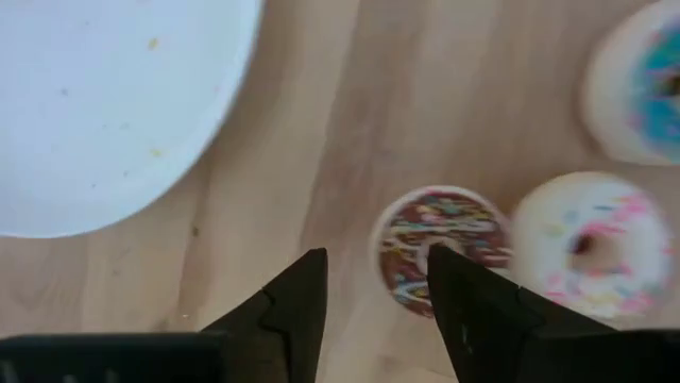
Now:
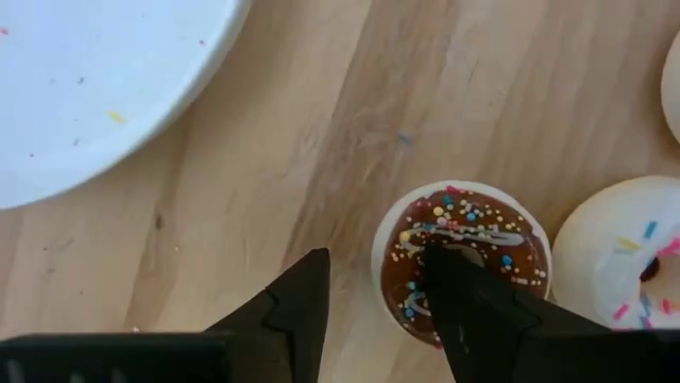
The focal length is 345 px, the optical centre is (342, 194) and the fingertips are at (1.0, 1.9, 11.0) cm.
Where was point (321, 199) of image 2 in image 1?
[322, 205]
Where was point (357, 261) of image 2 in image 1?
[356, 253]
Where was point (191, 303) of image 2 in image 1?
[228, 292]
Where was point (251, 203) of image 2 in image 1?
[266, 212]
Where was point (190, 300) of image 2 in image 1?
[227, 289]
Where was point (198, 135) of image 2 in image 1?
[220, 162]
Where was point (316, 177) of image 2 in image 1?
[316, 188]
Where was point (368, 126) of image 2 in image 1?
[354, 145]
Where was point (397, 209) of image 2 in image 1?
[389, 210]
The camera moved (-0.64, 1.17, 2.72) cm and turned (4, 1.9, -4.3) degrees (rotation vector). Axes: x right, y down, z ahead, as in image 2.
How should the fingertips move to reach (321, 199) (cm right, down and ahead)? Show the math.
Same point in image 1: (322, 205)
Lens distortion: small
Corrected for the turn = (322, 205) rotated by (-4, -1.9, 4.3) degrees = (309, 227)
Shift in y = 227 − 199 = 28 px
Pixels from centre = 227 − 194 = 33 px
Depth = (focal length × move down − pixels from centre × move ahead) ÷ shift = (345 × 1.17 − 33 × 2.72) ÷ 28 = (403.65 − 89.76) ÷ 28 = 313.89 ÷ 28 = 11.2 cm
Right of the camera = (x − centre x) × depth ÷ focal length = (321 − 342) × 11.2 ÷ 345 = -0.7 cm
Down from the camera = (y − centre y) × depth ÷ focal length = (199 − 194) × 11.2 ÷ 345 = 0.2 cm
Offset = (right, down, depth) − fingertips = (-0.7, 0.2, 11.2) − (1.0, 1.9, 11.0) = (-1.7, -1.7, 0.2) cm
Would the fingertips close on that exact spot? maybe
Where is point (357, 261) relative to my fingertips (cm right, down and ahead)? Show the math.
Same point in image 1: (356, 253)
Lens distortion: small
Corrected for the turn = (356, 253) rotated by (-4, -1.9, 4.3) degrees = (339, 279)
Shift in x = 339 − 357 = -18 px
Pixels from centre = 339 − 342 = -3 px
Depth = (focal length × move right − pixels from centre × move ahead) ÷ shift = (345 × (-0.64) − (-3) × 2.72) ÷ (-18) = (-220.8 − (-8.16)) ÷ (-18) = -212.64 ÷ (-18) = 11.8 cm
Right of the camera = (x − centre x) × depth ÷ focal length = (357 − 342) × 11.8 ÷ 345 = 0.5 cm
Down from the camera = (y − centre y) × depth ÷ focal length = (261 − 194) × 11.8 ÷ 345 = 2.3 cm
Offset = (right, down, depth) − fingertips = (0.5, 2.3, 11.8) − (1.0, 1.9, 11.0) = (-0.5, 0.4, 0.8) cm
Would the fingertips close on that exact spot? maybe
